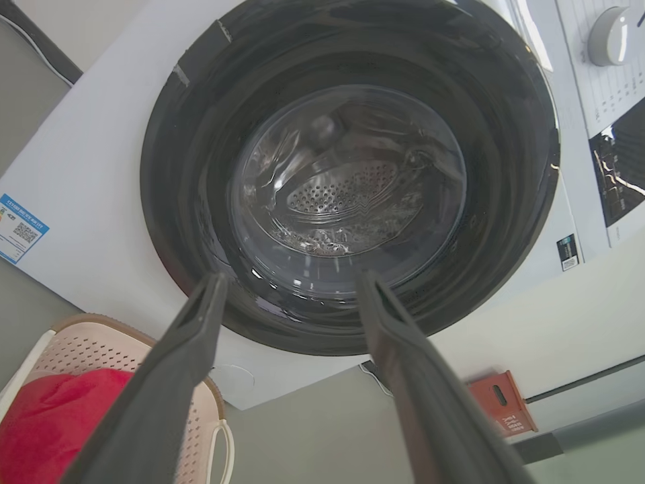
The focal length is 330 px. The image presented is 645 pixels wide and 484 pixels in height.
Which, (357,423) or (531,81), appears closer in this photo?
(531,81)

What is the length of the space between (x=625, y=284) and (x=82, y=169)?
146.0 centimetres

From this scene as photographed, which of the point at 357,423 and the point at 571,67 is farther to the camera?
the point at 357,423

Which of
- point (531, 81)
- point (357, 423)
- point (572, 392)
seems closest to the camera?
point (531, 81)

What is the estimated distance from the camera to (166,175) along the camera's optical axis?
349mm

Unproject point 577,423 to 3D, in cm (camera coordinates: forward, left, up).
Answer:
(162.7, -121.7, -86.7)

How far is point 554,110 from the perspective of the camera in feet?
1.09

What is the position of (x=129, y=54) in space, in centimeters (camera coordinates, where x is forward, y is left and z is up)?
(29.2, 18.8, 18.3)

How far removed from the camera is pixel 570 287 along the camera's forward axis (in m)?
1.07

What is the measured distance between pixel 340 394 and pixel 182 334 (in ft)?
3.32

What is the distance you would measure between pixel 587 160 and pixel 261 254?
42.7 centimetres

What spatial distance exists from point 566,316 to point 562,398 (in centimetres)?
58.3

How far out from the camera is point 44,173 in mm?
350

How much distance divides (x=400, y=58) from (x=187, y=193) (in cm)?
26.8

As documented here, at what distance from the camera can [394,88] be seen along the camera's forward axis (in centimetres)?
34.0

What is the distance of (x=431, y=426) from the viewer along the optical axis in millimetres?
64

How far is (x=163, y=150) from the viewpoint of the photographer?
13.14 inches

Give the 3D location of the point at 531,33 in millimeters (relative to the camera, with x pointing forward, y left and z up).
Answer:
(325, -207, 206)

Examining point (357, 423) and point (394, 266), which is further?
point (357, 423)

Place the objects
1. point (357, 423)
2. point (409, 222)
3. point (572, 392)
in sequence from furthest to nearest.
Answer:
point (572, 392), point (357, 423), point (409, 222)

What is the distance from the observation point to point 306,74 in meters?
0.32

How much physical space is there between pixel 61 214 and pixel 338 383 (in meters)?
0.88

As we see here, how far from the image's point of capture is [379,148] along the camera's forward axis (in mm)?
405
